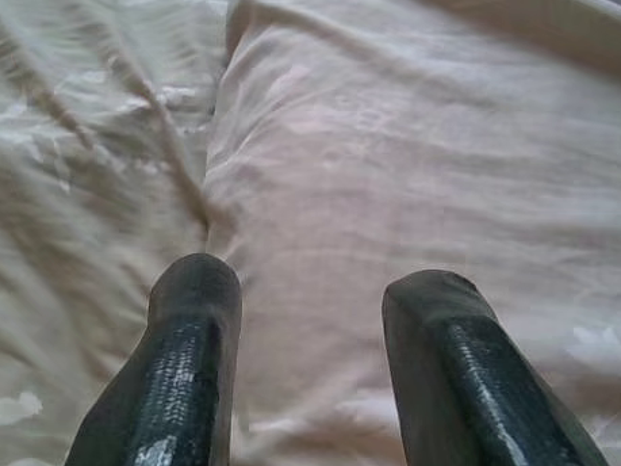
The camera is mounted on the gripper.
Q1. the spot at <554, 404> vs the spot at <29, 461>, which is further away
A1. From the camera's viewpoint, the farther of the spot at <554, 404> and the spot at <29, 461> is the spot at <29, 461>.

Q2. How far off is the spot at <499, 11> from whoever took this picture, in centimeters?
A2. The estimated depth of the spot at <499, 11> from the camera is 36.0 cm.

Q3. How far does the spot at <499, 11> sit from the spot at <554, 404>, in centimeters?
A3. The straight-line distance between the spot at <554, 404> and the spot at <499, 11> is 34.9 cm.

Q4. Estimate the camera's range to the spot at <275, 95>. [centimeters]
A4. From the lens, the spot at <275, 95> is about 32.8 cm away.

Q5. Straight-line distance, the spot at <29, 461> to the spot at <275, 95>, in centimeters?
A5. The distance of the spot at <29, 461> from the spot at <275, 95> is about 24.6 cm.

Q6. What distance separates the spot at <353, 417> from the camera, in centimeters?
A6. The spot at <353, 417> appears at a camera distance of 20.8 cm.

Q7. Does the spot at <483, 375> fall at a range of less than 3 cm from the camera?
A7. No.

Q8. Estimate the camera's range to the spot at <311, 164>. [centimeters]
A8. From the viewpoint of this photo, the spot at <311, 164> is 28.7 cm away.

